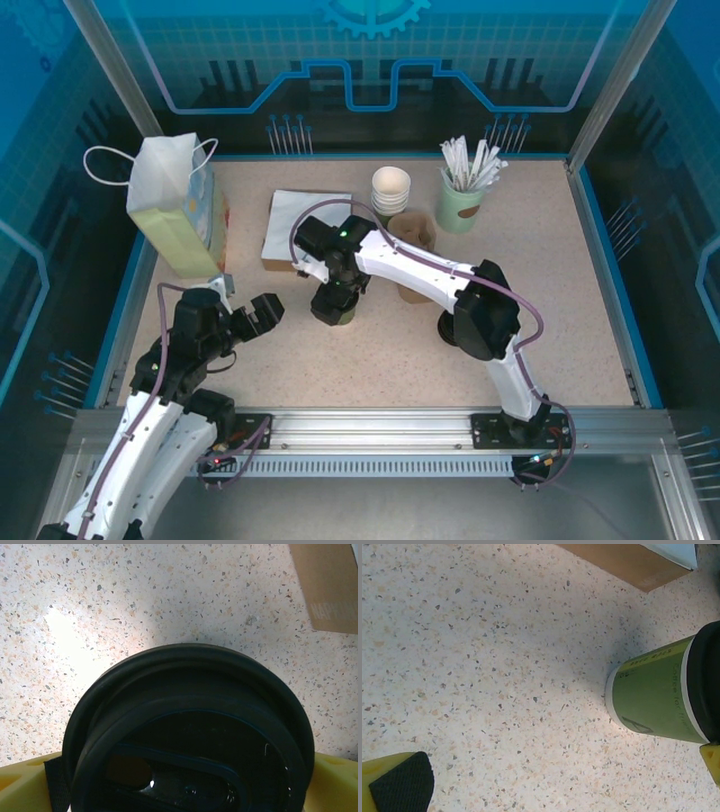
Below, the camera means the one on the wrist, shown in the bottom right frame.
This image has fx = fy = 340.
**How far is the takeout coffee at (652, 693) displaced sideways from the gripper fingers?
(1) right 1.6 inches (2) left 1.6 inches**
(1) right 1.6 inches

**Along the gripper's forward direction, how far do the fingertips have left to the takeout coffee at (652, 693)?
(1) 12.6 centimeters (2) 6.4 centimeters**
(1) 12.6 centimeters

